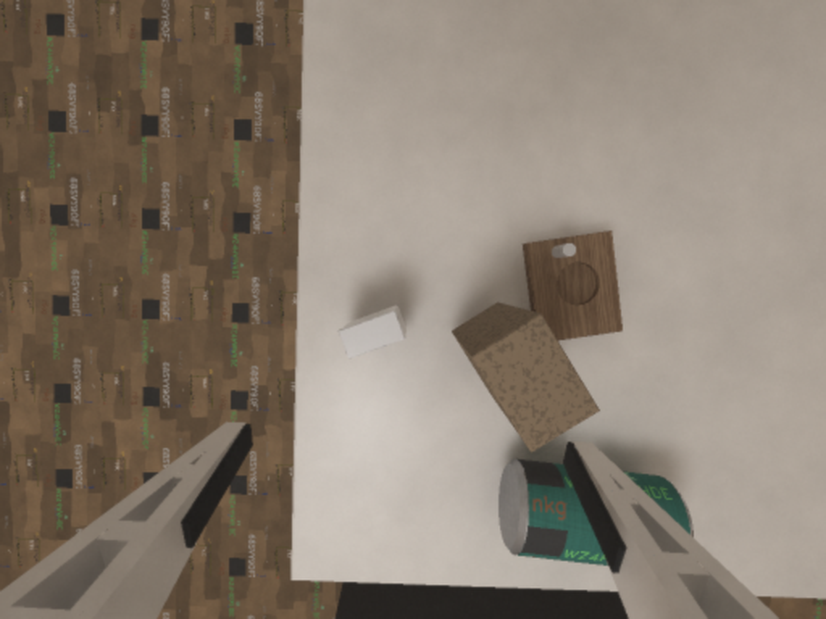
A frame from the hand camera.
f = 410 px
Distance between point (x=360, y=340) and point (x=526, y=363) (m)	0.11
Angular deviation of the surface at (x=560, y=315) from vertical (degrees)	90
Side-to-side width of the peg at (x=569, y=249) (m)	0.01
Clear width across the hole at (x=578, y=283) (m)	0.03
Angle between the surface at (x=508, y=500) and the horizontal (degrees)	90
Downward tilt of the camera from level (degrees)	86
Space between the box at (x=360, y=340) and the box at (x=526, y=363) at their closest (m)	0.04
